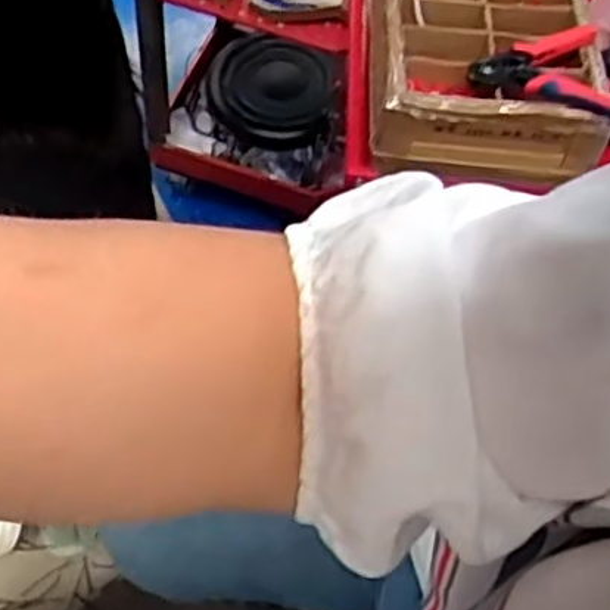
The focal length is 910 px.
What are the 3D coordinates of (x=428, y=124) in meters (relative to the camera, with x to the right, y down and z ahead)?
(0.135, -0.198, 0.999)

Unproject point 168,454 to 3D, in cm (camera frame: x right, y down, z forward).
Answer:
(-3.4, 3.7, 23.0)

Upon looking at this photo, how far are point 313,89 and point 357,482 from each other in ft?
5.55

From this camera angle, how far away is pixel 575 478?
24.9 cm

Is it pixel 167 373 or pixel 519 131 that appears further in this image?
pixel 519 131

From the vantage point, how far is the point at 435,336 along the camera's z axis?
0.23m

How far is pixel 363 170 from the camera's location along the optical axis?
41.88 inches

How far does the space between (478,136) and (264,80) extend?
42.43 inches

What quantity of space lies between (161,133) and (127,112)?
41.40 inches

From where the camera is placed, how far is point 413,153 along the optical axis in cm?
102.6

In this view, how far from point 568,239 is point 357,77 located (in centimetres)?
88.6

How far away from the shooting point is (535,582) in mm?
269

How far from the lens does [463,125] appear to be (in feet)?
3.29

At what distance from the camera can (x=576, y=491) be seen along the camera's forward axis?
0.836 ft

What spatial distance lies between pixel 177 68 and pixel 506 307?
2436 mm

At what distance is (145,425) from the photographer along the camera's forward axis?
0.22 metres

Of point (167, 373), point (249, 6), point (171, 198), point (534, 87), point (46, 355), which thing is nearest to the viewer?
point (46, 355)

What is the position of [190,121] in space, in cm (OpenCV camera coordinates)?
(-26.0, -41.7, 205.9)

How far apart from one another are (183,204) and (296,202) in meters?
0.28

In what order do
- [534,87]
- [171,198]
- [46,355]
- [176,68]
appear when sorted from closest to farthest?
[46,355] → [534,87] → [171,198] → [176,68]

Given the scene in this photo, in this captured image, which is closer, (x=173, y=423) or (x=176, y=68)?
(x=173, y=423)

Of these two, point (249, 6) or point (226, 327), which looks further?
point (249, 6)

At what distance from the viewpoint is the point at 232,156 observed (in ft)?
6.68
